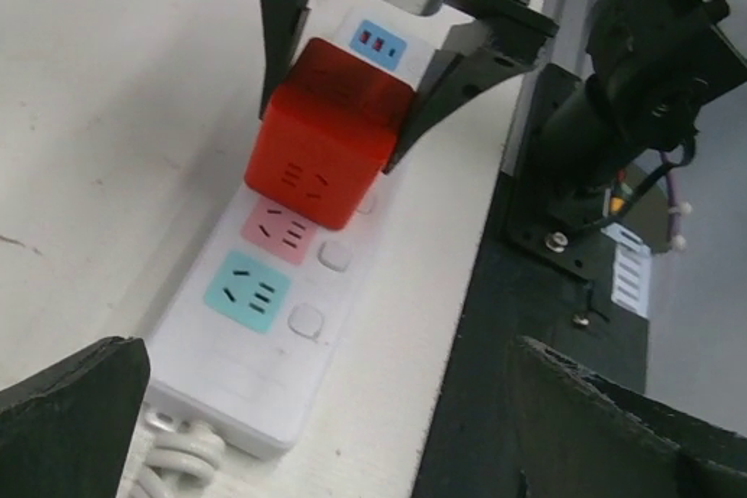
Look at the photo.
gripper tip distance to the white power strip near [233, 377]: 0.14 metres.
